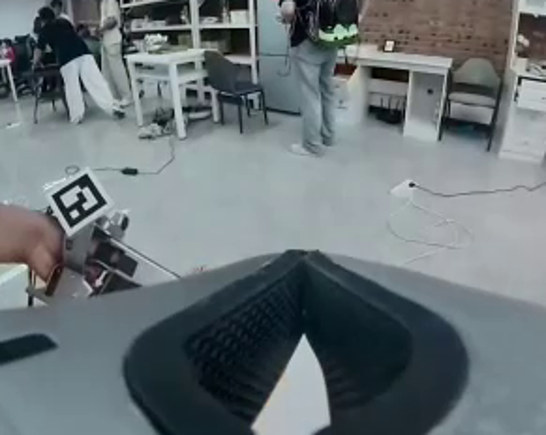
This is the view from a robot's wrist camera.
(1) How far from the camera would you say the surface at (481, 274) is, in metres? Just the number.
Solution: 1.251
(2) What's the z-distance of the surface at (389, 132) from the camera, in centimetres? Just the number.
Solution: 263.4
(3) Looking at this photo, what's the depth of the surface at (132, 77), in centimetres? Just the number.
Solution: 264.3
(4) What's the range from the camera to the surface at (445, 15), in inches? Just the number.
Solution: 79.8
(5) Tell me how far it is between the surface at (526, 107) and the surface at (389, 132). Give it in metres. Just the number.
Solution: 1.309
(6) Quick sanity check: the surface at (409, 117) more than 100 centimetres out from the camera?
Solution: Yes
